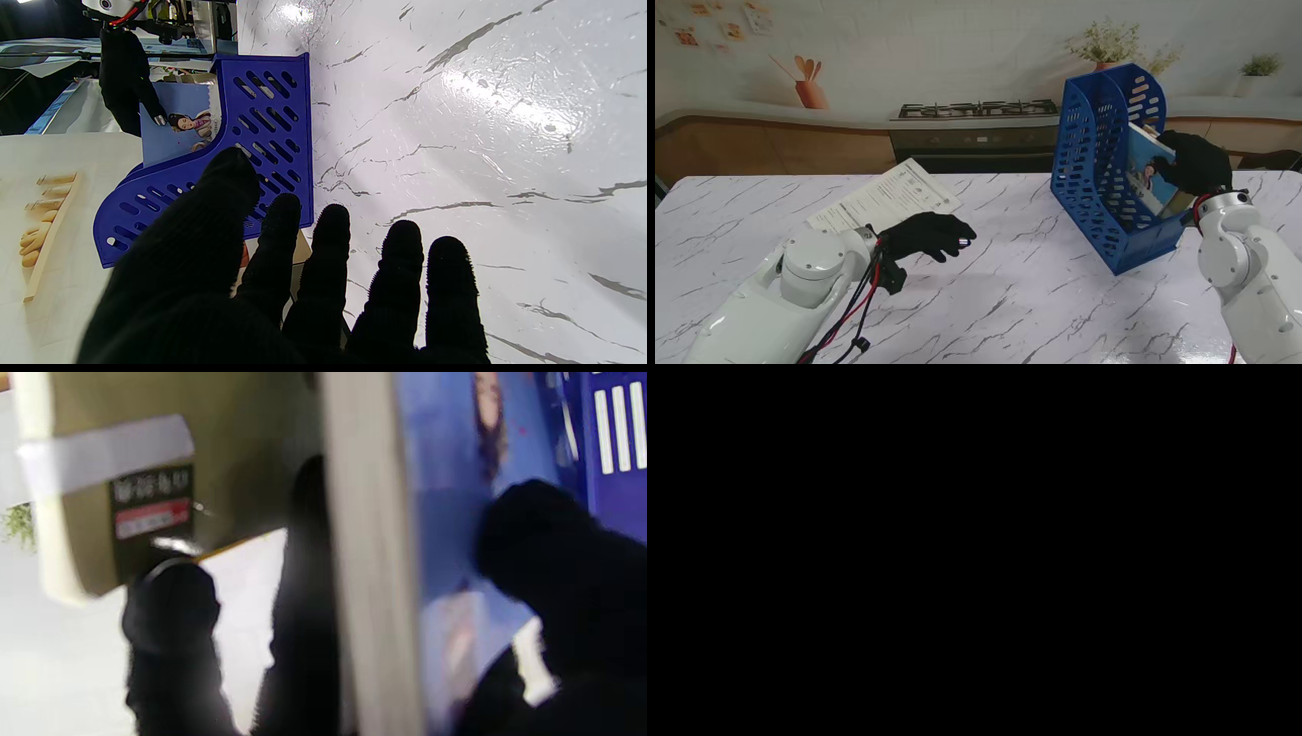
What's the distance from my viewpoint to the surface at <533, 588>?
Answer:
7.4 centimetres
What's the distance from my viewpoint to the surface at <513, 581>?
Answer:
7.8 centimetres
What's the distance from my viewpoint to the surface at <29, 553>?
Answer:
43.9 centimetres
